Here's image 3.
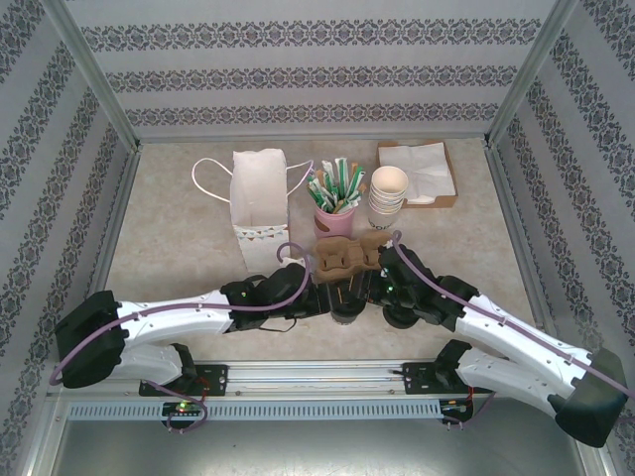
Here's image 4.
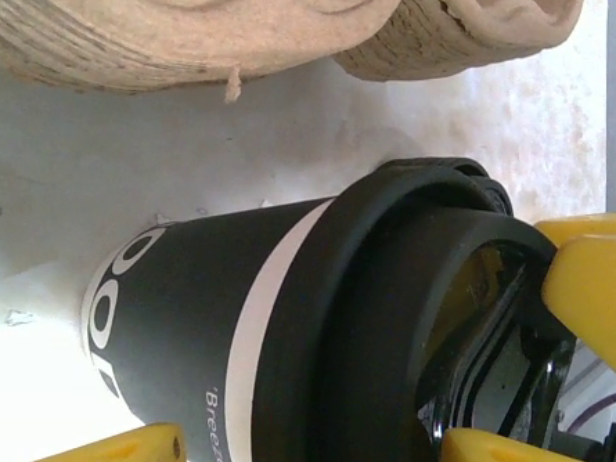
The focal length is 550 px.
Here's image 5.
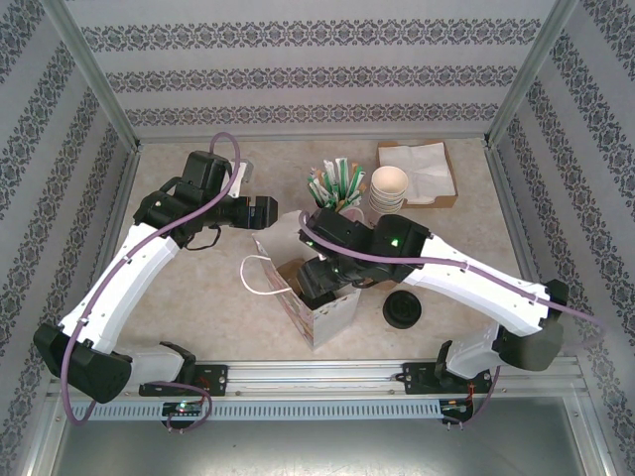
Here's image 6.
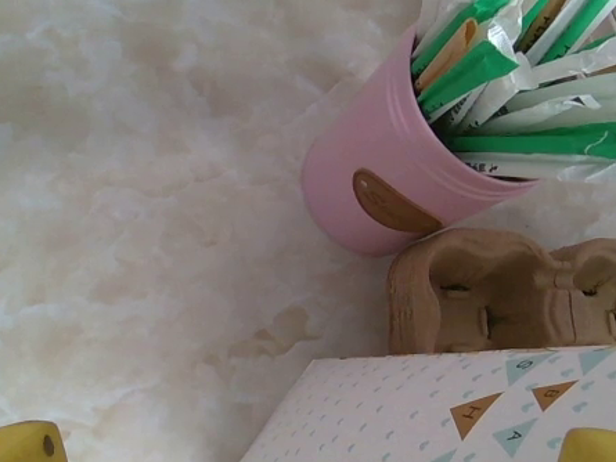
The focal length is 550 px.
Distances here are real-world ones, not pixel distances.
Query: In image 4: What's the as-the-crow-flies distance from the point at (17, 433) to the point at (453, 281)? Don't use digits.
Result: one hundred thirty-six millimetres
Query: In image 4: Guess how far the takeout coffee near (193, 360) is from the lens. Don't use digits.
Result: one hundred six millimetres
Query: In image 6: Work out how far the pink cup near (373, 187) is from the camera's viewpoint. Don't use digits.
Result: three hundred seven millimetres
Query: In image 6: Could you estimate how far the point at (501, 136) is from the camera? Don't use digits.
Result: two hundred forty-two millimetres
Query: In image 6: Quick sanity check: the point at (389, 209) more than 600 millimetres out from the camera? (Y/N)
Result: N
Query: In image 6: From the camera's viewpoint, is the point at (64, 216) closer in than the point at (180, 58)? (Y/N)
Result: Y
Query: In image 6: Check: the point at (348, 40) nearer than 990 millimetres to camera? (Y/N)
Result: Y
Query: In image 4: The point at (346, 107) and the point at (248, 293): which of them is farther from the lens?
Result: the point at (346, 107)
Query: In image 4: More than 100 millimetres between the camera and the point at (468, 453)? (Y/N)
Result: N
